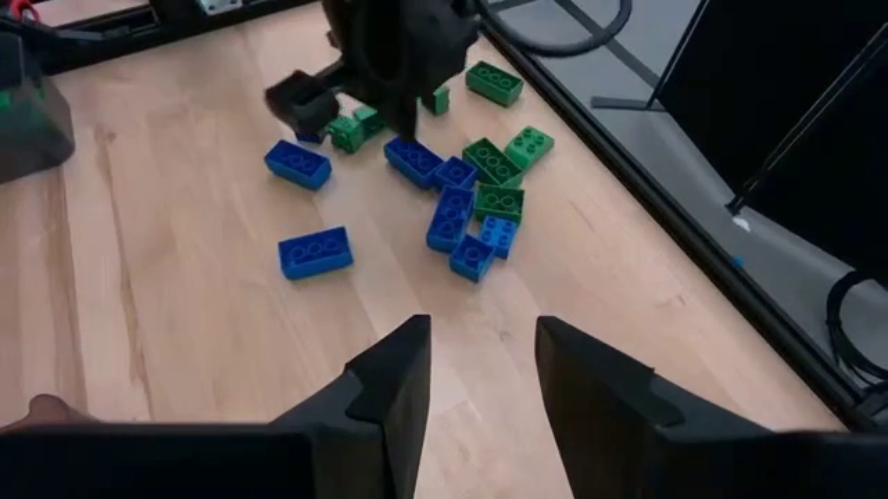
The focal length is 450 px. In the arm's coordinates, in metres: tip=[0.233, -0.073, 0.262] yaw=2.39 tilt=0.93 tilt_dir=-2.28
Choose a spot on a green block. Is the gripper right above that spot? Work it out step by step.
Green block: at (497, 201)
Spot straight below the gripper: (481, 472)
Error right in the picture ~ 0.024 m
Error up in the picture ~ 0.238 m
Picture right, in the arm's axes = (cos(yaw), sin(yaw)) = (cos(2.39), sin(2.39)) = (-0.731, 0.683)
Picture up, in the arm's axes = (-sin(yaw), cos(yaw)) = (-0.683, -0.731)
Move = error right * picture right + error up * picture up = 0.024 * (-0.731, 0.683) + 0.238 * (-0.683, -0.731) = (-0.180, -0.158) m
Target = tip + move = (0.233, -0.073) + (-0.180, -0.158) = (0.053, -0.231) m
Length of the move = sqrt((-0.180)**2 + (-0.158)**2) = 0.240 m
Lined up (within 0.02 m)? 0.240 >= 0.02, so no
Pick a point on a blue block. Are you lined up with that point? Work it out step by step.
Blue block: at (315, 254)
Spot straight below the gripper: (481, 472)
Error right in the picture ~ -0.145 m
Error up in the picture ~ 0.178 m
Picture right, in the arm's axes = (cos(yaw), sin(yaw)) = (cos(2.39), sin(2.39)) = (-0.731, 0.683)
Picture up, in the arm's axes = (-sin(yaw), cos(yaw)) = (-0.683, -0.731)
Move = error right * picture right + error up * picture up = -0.145 * (-0.731, 0.683) + 0.178 * (-0.683, -0.731) = (-0.016, -0.229) m
Target = tip + move = (0.233, -0.073) + (-0.016, -0.229) = (0.217, -0.302) m
Length of the move = sqrt((-0.016)**2 + (-0.229)**2) = 0.230 m
Lined up (within 0.02 m)? 0.230 >= 0.02, so no
